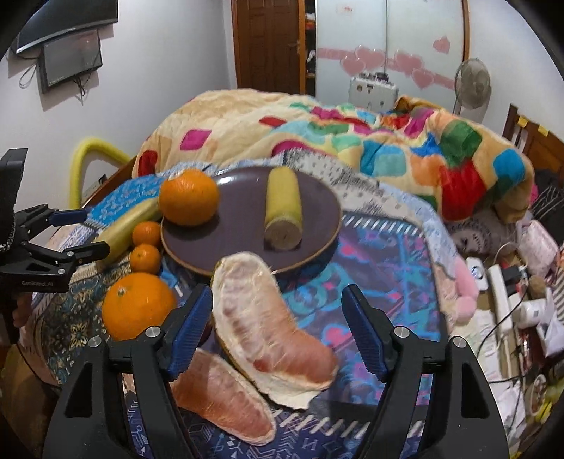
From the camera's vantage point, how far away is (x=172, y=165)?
0.558 meters

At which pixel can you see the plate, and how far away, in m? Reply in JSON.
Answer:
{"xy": [317, 212], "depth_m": 0.229}

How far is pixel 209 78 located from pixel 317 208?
2.403m

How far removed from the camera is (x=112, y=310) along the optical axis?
4.42 inches

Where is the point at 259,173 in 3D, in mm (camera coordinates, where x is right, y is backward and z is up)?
(-22, -296, 84)

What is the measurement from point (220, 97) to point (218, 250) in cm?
71.9

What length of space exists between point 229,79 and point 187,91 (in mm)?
913

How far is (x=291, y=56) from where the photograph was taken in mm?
1838

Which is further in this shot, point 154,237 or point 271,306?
point 154,237

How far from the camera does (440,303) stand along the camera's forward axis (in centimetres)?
15.1

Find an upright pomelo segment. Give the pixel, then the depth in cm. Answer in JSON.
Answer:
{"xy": [268, 328], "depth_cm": 12.5}

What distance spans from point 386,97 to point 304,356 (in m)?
1.695

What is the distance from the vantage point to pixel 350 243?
0.210 meters

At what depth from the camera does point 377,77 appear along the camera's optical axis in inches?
47.95

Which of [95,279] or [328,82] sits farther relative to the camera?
[328,82]

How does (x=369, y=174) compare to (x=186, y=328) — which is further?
(x=369, y=174)

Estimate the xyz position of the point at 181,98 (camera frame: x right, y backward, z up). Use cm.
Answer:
(-83.8, -153.0, 120.3)

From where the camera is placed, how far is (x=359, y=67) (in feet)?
4.449

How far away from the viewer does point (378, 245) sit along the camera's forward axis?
0.205 meters
